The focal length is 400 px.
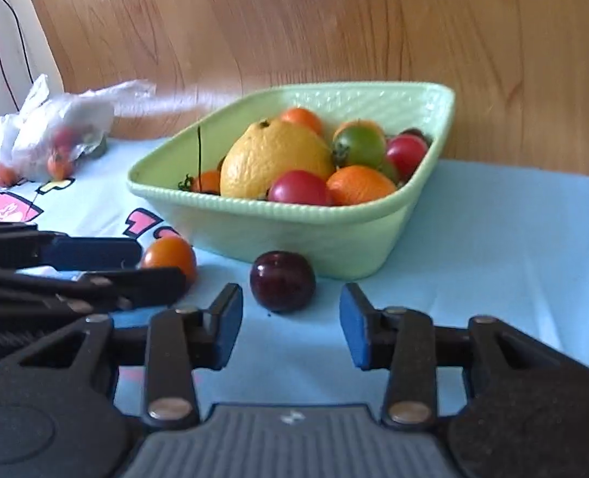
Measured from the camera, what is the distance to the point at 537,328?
0.454ft

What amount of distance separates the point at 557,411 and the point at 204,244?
19.2cm

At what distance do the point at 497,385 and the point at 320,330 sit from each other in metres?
0.11

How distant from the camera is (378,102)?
0.27 meters

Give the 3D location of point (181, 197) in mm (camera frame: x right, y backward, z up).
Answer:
(-52, -181, 18)

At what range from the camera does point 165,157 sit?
0.799 feet

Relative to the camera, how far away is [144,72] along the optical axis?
436 mm

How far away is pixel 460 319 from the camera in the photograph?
6.05 inches

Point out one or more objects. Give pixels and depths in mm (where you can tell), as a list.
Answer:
- orange tomato (169,257): 194 mm
- pale green bowl (299,230): 164 mm
- clear plastic bag (43,134)
- large yellow citrus (274,158): 191 mm
- dark purple tomato (282,279): 171 mm

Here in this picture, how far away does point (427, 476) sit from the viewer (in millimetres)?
44

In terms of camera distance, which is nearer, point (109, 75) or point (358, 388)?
point (358, 388)

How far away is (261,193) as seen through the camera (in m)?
0.19

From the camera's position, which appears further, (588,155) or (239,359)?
(588,155)

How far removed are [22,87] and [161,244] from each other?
2.172ft

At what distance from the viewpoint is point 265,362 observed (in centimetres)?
15.9

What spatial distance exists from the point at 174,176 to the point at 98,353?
188mm

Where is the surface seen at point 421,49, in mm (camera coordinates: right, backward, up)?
(94, -262, 136)

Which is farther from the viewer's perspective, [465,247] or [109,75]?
[109,75]
